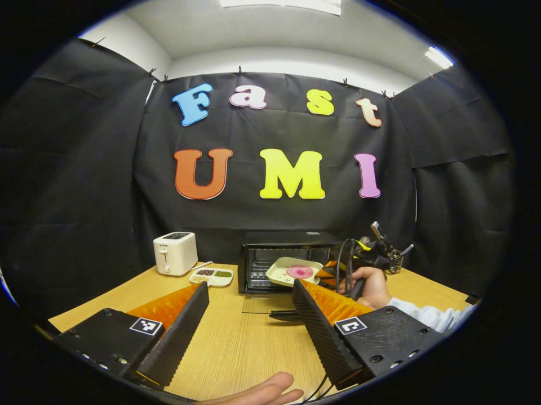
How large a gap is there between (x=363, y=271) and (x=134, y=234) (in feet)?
3.055

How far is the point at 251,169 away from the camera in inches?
33.79

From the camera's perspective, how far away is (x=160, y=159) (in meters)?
0.752

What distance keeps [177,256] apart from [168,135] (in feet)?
2.259

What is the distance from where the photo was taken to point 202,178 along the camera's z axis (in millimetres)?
810

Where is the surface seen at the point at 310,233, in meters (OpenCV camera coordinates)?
(0.148, 0.129, 0.643)

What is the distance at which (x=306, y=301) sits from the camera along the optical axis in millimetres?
109

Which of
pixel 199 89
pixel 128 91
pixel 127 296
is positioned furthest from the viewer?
pixel 199 89

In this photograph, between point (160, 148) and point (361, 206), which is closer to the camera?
point (160, 148)

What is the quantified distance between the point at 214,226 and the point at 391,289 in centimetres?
79.3

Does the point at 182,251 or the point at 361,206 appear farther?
the point at 361,206

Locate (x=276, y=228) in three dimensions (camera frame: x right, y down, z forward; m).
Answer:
(0.029, 0.140, 0.840)

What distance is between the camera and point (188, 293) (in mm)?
108

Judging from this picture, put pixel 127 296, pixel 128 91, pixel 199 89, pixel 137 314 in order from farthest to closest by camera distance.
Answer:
pixel 199 89 > pixel 128 91 > pixel 127 296 > pixel 137 314

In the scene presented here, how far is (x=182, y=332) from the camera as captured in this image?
0.068 metres

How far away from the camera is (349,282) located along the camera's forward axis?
0.932ft

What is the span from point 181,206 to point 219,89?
785mm

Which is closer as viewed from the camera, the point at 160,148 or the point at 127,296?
the point at 127,296

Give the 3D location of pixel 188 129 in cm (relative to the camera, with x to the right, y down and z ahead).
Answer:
(-41.5, -44.0, 79.4)

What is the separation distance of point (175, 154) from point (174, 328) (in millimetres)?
901

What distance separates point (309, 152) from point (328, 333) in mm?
951

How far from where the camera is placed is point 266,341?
263 millimetres

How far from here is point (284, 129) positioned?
90.2cm
